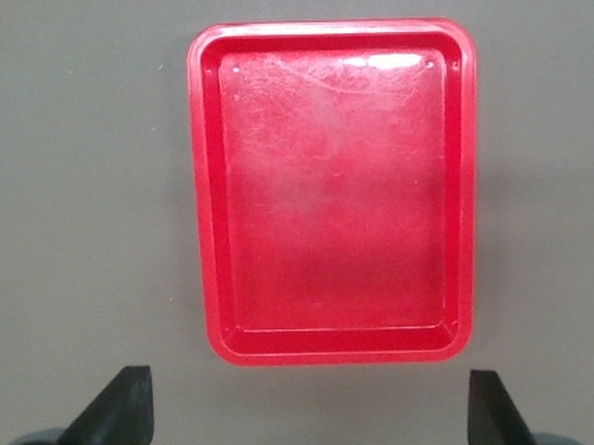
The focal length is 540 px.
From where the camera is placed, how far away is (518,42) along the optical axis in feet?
1.59

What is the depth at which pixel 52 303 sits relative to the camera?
23.51 inches

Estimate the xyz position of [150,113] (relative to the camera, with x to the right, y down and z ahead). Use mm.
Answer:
(-142, -108, 538)

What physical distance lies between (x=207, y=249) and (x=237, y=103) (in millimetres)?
144

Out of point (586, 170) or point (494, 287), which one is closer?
point (586, 170)

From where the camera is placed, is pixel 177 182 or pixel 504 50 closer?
pixel 504 50

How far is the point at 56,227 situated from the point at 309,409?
0.33 meters

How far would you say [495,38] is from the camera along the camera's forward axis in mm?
487

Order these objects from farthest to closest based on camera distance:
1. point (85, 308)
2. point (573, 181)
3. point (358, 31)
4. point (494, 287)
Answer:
1. point (85, 308)
2. point (494, 287)
3. point (573, 181)
4. point (358, 31)

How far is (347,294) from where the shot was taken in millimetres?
561

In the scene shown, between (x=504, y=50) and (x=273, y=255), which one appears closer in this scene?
(x=504, y=50)

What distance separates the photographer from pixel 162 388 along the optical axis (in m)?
0.61

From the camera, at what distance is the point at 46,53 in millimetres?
535

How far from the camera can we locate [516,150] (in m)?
0.51

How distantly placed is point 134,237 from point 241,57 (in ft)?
0.70

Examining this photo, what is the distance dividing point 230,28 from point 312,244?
0.729 ft

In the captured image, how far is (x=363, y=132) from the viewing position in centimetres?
52.1

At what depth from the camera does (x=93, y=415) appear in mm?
131

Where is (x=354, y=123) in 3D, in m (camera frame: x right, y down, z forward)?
(0.056, -0.097, 0.519)

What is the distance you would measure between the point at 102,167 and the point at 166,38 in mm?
144

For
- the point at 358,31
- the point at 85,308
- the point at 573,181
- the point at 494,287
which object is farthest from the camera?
the point at 85,308

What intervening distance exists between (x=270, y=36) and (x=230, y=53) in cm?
4.7

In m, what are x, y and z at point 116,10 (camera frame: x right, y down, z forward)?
(-0.172, -0.203, 0.518)
